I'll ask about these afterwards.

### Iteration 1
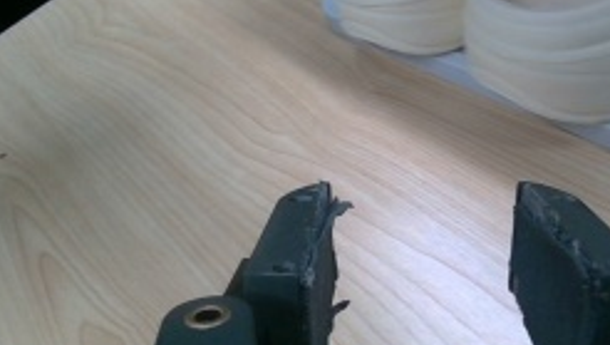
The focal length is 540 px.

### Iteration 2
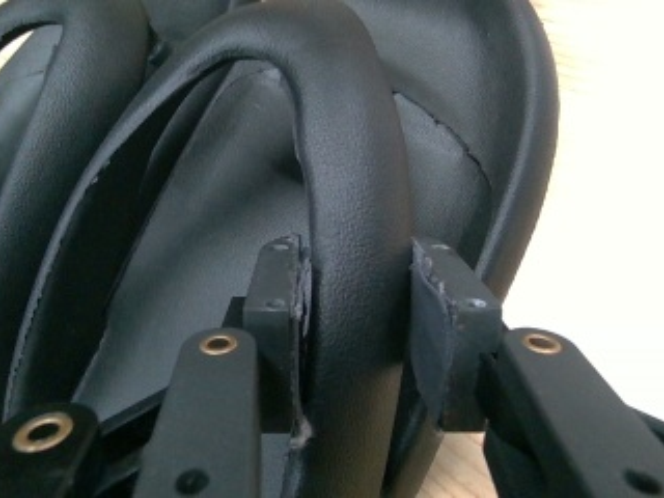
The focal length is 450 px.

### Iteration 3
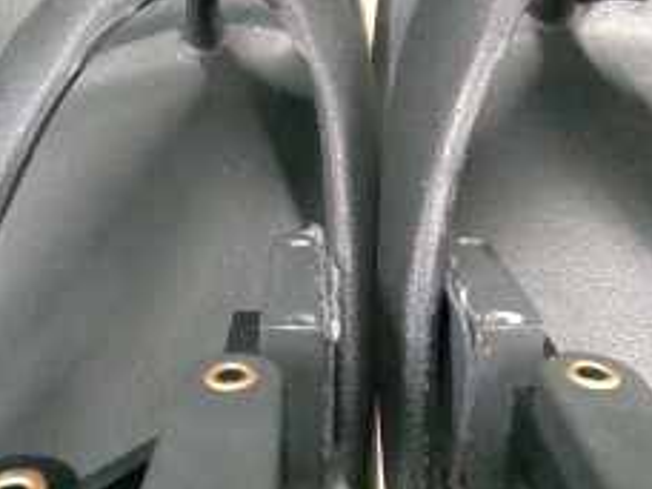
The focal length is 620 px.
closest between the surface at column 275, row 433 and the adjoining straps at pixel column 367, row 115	surface at column 275, row 433
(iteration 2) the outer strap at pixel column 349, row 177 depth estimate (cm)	9
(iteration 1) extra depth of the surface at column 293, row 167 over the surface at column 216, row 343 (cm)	20
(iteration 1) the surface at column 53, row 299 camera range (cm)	28
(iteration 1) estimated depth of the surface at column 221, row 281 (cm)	24
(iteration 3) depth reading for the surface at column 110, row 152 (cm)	17
